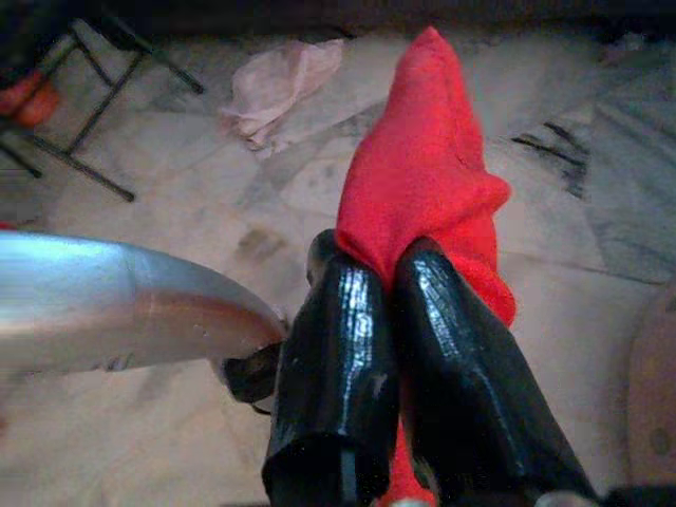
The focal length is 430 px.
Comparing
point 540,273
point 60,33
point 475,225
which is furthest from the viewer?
point 60,33

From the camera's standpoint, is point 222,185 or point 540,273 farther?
point 222,185

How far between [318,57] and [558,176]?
23.49 inches

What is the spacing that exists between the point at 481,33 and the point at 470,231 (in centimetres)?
110.8

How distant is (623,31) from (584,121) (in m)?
0.21

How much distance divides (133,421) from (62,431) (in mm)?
179

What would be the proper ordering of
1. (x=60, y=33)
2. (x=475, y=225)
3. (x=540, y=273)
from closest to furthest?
(x=475, y=225)
(x=540, y=273)
(x=60, y=33)

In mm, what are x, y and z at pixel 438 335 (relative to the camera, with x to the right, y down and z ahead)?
(14, 13, 60)

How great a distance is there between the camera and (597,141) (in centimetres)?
84.2

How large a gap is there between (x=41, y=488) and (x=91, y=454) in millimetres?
116

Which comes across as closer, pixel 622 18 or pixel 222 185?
pixel 622 18

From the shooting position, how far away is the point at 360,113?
967 mm

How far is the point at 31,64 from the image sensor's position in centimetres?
90.1

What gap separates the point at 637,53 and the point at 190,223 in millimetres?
1066

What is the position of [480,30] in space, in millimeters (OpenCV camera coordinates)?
(338, -527, 1047)

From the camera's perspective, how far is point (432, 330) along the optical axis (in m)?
0.06

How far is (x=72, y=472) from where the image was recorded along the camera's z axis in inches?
34.82

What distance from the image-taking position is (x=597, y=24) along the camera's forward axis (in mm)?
938

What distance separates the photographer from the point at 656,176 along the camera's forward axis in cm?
79.9

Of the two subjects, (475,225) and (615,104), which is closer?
(475,225)

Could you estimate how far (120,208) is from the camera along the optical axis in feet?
3.92

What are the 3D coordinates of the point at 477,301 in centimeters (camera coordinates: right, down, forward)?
(2.0, 0.8, 6.4)

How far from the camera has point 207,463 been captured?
821mm
